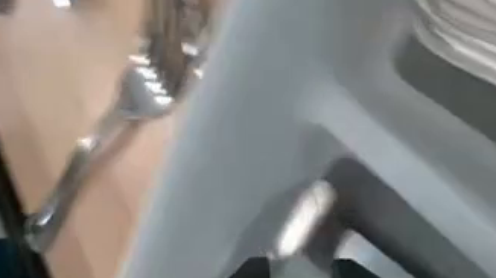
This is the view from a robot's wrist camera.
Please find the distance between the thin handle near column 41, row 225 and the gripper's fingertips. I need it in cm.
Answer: 20.3 cm
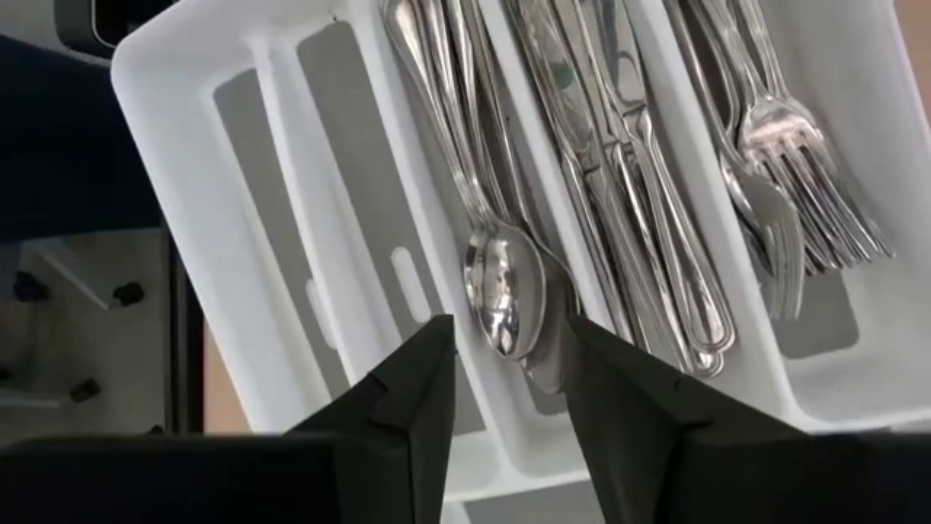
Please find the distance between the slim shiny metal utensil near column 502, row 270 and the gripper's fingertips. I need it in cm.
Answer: 9.6 cm
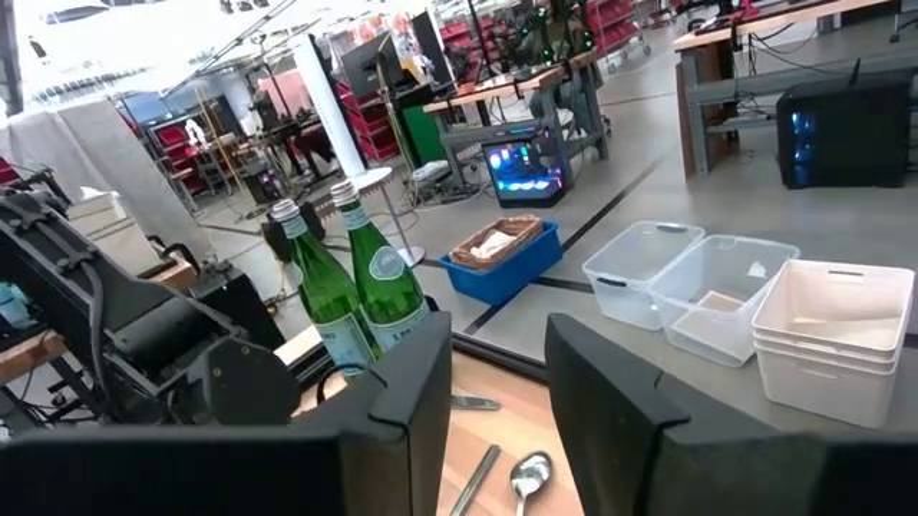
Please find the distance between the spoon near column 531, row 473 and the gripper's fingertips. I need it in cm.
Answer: 40.9 cm
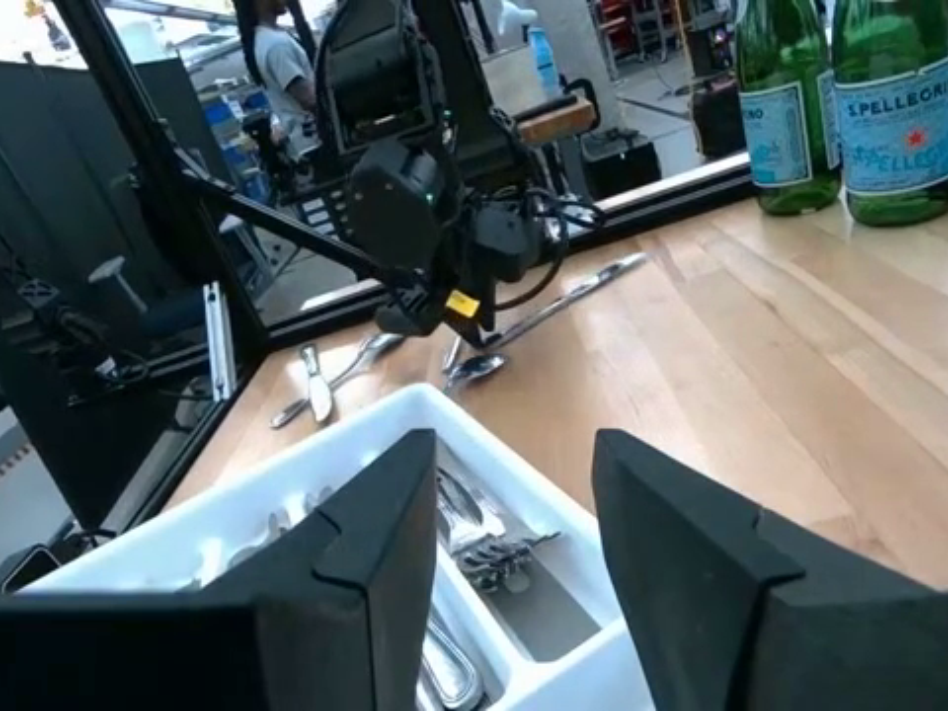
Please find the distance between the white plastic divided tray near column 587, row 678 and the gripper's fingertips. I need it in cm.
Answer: 16.1 cm
